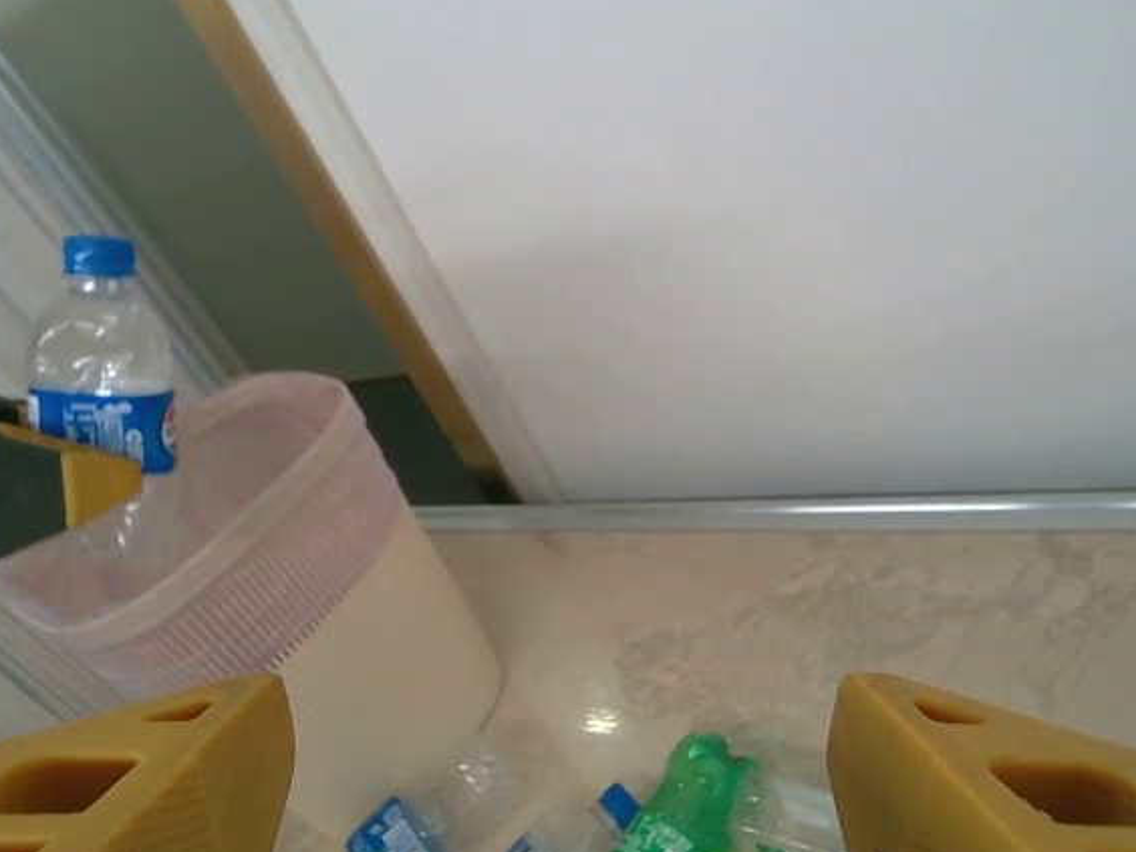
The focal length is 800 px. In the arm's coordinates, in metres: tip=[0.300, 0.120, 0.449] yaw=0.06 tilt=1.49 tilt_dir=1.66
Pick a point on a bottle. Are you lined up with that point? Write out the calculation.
Bottle: pixel (99, 373)
Spot straight below the gripper: below the picture
Offset right in the picture ≈ -0.241 m
Offset up in the picture ≈ 0.269 m
Picture right, in the arm's axes = (cos(yaw), sin(yaw)) = (cos(0.06), sin(0.06)) = (0.998, 0.060)
Picture up, in the arm's axes = (-sin(yaw), cos(yaw)) = (-0.060, 0.998)
Move = offset right * picture right + offset up * picture up = -0.241 * (0.998, 0.060) + 0.269 * (-0.060, 0.998) = (-0.257, 0.254) m
Goal = tip + move = (0.300, 0.120) + (-0.257, 0.254) = (0.043, 0.374) m
Distance to move = sqrt((-0.257)^2 + 0.254^2) = 0.361 m
Lined up (within 0.02 m)? 0.361 >= 0.02, so no
